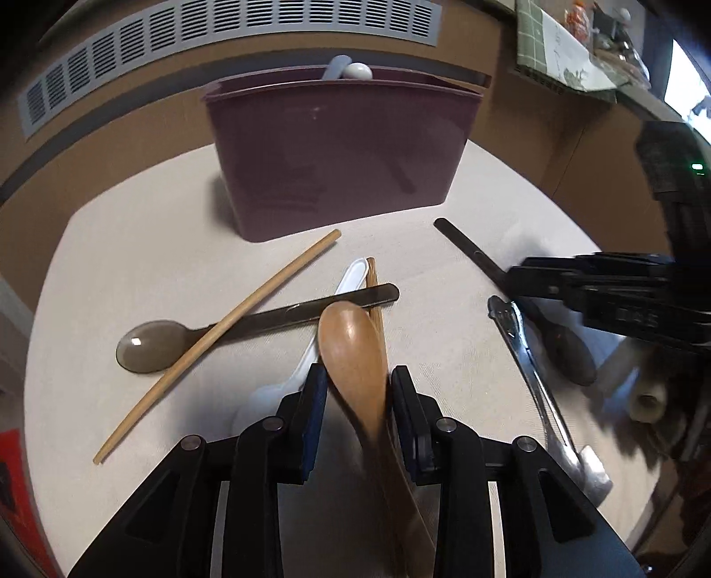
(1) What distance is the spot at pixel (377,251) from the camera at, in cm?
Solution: 18.0 centimetres
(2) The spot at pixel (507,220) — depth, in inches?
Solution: 8.8 inches
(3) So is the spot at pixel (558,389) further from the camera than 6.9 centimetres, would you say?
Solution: yes
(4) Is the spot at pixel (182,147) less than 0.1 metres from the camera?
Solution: no
